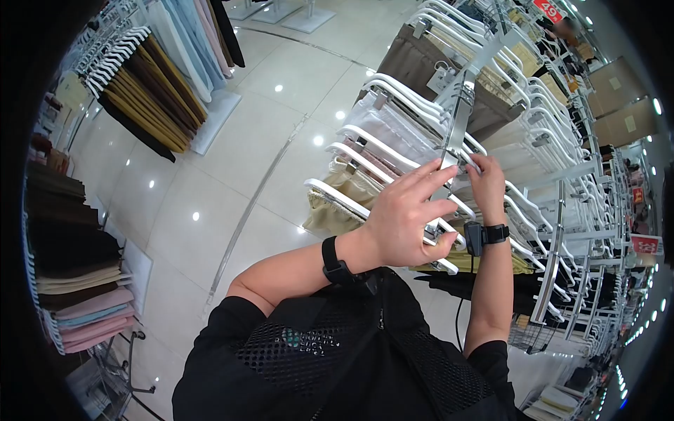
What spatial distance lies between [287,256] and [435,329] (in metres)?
1.81

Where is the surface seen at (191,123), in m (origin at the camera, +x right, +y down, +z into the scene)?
(-1.084, -0.624, 1.063)

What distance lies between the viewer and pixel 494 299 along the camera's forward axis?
33.3cm

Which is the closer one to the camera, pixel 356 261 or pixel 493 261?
pixel 356 261

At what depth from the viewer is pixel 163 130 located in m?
0.86

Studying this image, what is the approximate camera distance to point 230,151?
141.8 cm

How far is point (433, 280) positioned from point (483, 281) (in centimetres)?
102.5

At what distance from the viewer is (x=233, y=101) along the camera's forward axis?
1.42 m

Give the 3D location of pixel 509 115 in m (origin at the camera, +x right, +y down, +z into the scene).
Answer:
(0.407, -0.257, 0.396)

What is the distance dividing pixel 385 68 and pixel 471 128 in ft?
0.98

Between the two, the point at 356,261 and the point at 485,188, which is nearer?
the point at 356,261

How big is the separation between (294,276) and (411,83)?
571 mm

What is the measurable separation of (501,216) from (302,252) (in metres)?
0.39

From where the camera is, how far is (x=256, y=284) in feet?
1.01

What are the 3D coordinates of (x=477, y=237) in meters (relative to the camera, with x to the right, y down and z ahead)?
(0.254, 0.043, 0.378)

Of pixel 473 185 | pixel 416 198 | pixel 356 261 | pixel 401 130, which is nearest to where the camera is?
pixel 416 198

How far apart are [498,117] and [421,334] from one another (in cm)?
53.5

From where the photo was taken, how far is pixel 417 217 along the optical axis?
0.796 ft

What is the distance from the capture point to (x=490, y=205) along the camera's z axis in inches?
14.49

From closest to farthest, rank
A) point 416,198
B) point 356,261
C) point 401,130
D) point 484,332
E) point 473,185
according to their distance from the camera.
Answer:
point 416,198 < point 356,261 < point 484,332 < point 473,185 < point 401,130

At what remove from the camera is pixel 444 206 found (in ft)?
0.82

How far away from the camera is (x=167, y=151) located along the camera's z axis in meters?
1.01

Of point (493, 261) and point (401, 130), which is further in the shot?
point (401, 130)
